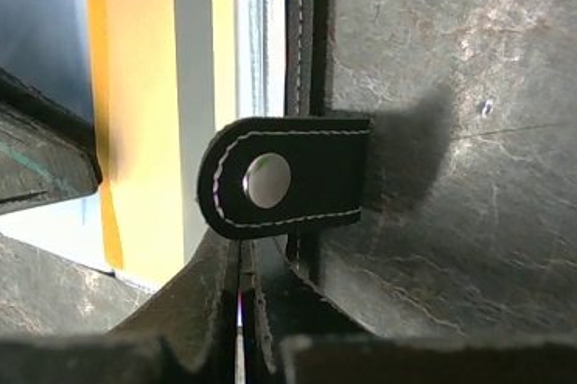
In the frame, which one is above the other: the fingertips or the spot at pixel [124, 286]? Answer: In the frame, the fingertips are above the spot at pixel [124, 286].
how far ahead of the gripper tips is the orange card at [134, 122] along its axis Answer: Roughly 3cm ahead of the tips.
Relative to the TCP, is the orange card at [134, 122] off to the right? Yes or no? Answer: no
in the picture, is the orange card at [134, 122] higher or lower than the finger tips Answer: In the picture, the orange card at [134, 122] appears higher than the finger tips.
